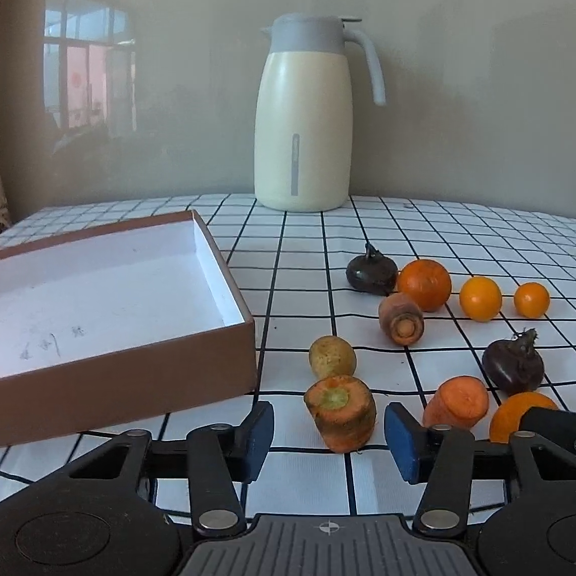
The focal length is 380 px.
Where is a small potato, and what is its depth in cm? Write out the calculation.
Pixel: (331, 354)
Edges: (308, 359), (355, 353)
Apparent size = sqrt((355 - 308)^2 + (359 - 353)^2) = 47 px
True size: about 2.6 cm
Depth = focal length * true size / apparent size = 380 * 2.6 / 47 = 21.0 cm
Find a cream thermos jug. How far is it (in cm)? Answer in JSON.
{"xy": [303, 127], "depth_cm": 42.1}
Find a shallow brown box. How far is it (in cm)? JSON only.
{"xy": [129, 320], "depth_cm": 25.0}
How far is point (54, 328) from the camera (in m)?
0.234
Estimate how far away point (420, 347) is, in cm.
25.0
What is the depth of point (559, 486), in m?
0.064
